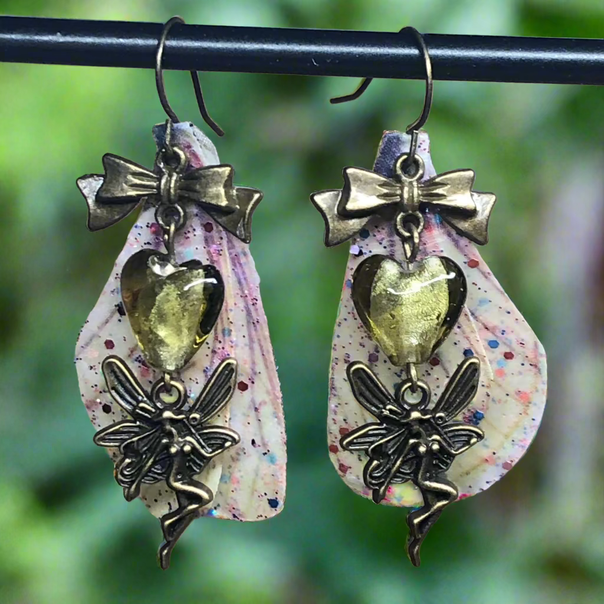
**Question:** Give the 3D distance separating the heart charm at (170, 306) and the bow-shaped metal charm at (168, 190). Tell me briefly.
**Answer:** roughly 16 mm

**Question:** Give the 3D distance separating point (156, 196) and the bronze fairy charm at (168, 439). Tell me briefly.
**Answer:** roughly 33 mm

**Question:** Give the 3D distance separating the painted resin wing at (229, 336) and the earring at (173, 321). Tell me briefly.
**Answer:** roughly 10 mm

**Question:** Give the 3D distance separating the pair of earrings at (219, 355) and point (472, 344). Tell me briefly.
**Answer:** roughly 35 mm

**Question:** Give the 3D distance separating point (162, 191) and point (456, 279). Tell me briefly.
**Answer:** roughly 41 mm

**Question:** Check whether the distance from the camera to point (162, 191) exceeds 280 mm. Return a boolean.
**Answer:** false

**Question:** Less than 100 mm from the camera: is that where the painted resin wing at (229, 336) is? Return a boolean.
**Answer:** false

**Question:** From this vantage point, how far off is the bronze fairy charm at (168, 439)? Answer in a sentence.
**Answer:** That's 147 mm.

